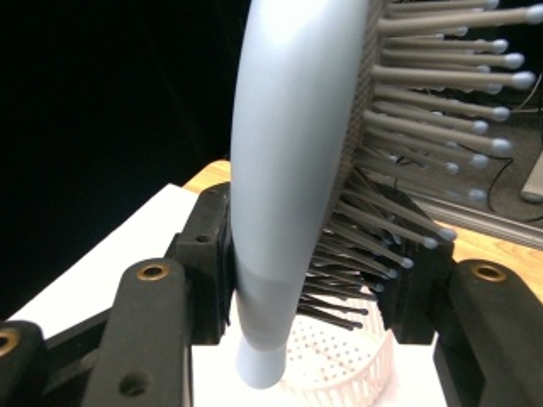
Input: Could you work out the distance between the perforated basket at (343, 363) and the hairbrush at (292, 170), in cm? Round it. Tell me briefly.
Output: Around 29 centimetres, point to point.
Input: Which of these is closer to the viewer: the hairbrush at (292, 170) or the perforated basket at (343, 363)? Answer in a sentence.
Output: I'd say the hairbrush.
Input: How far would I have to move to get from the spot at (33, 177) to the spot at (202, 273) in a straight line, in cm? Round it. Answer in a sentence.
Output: My estimate is 114 centimetres.
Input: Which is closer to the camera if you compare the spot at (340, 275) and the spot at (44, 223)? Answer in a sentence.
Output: The spot at (340, 275) is in front.
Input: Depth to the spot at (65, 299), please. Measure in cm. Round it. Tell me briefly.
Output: Approximately 46 centimetres.
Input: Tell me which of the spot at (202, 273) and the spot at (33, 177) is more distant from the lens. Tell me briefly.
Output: Probably the spot at (33, 177).
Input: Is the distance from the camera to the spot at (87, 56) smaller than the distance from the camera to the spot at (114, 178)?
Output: Yep
